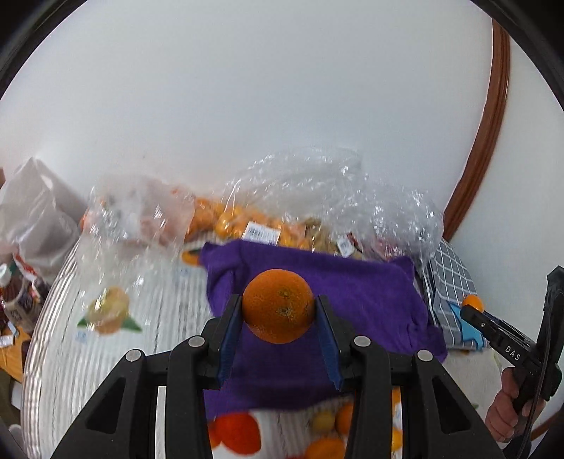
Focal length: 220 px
> If the camera swivels sideways, in which direction, right or left, is the purple towel at (376, 297) lost before it is ever centred?
left
> Suppose a toy car drives from the purple towel at (376, 297) straight to the photo's right side. Does it have to cross the middle of the photo?
no
